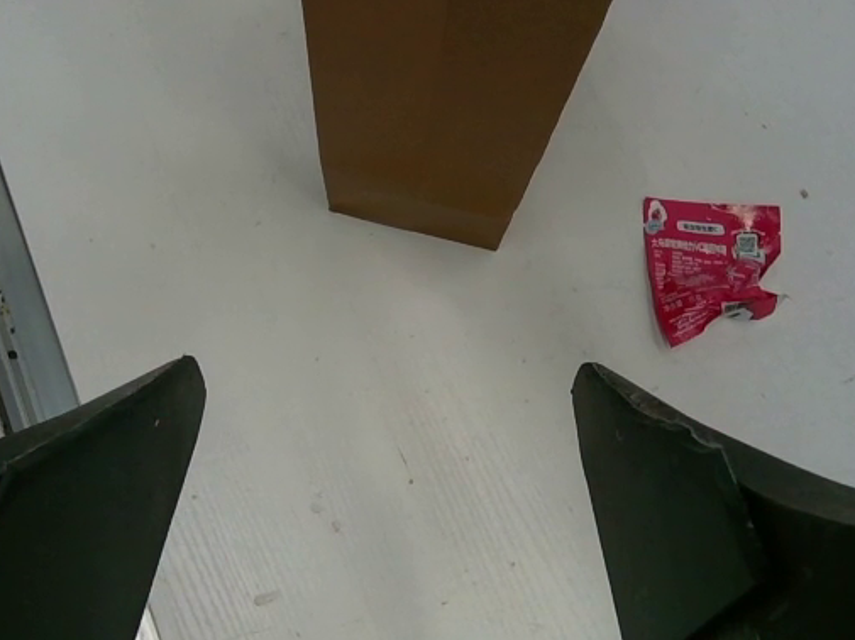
the red snack packet lateral offset from jaws (cm; positive means right): +19.7
TCP to the red snack packet along tool axis (cm): 21.7
